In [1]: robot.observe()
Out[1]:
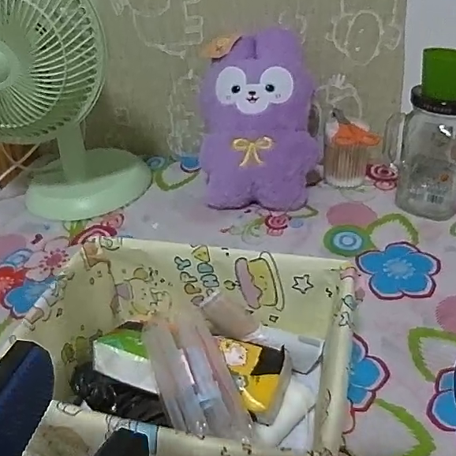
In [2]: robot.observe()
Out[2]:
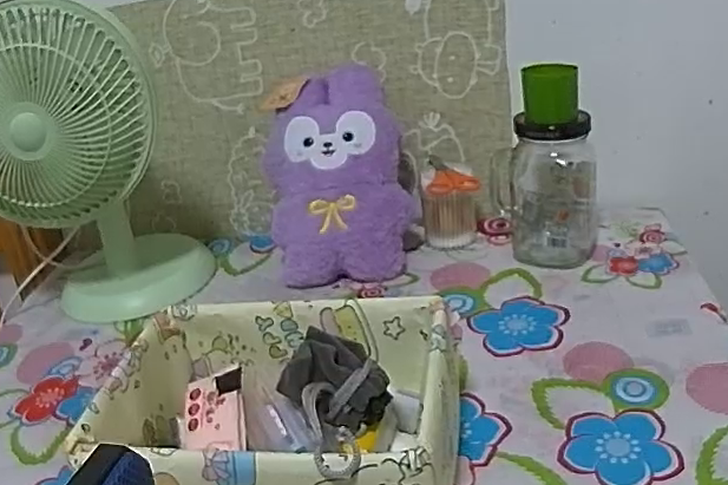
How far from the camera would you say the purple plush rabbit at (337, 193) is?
67.2 cm
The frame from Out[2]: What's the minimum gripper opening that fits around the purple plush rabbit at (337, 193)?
12.4 cm
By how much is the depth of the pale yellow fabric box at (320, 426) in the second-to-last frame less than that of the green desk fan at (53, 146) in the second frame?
31.8 cm
